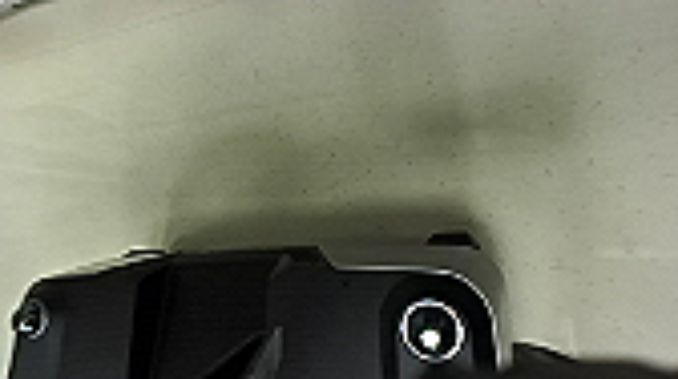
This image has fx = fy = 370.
When you look at this picture and think about how far things are from the camera, which would you say is nearer, the surface at (599, 296) or the surface at (268, 328)? Answer in a sentence.
In the depth comparison of the surface at (599, 296) and the surface at (268, 328), the closer one is the surface at (268, 328).
From where this photo was taken, how far away is the surface at (300, 98)? Answer in a sentence.
From the look of it, the surface at (300, 98) is 72.8 cm from the camera.
Estimate the camera's range to the surface at (320, 90). Answer in a sentence.
Relative to the camera, the surface at (320, 90) sits at a depth of 71.5 cm.
Camera-to-surface at (583, 151) range? Answer in a sentence.
From the lens, the surface at (583, 151) is about 56.3 cm away.
What distance is the surface at (579, 332) from the camera at? Answer in a sentence.
From the lens, the surface at (579, 332) is about 53.4 cm away.
The surface at (349, 215) — depth? Answer in a sentence.
In camera coordinates, the surface at (349, 215) has a depth of 67.1 cm.
Based on this photo, what's the distance between the surface at (579, 332) and the surface at (300, 98)? Answer in a sentence.
A string stretched from the surface at (579, 332) to the surface at (300, 98) would measure 61.3 cm.
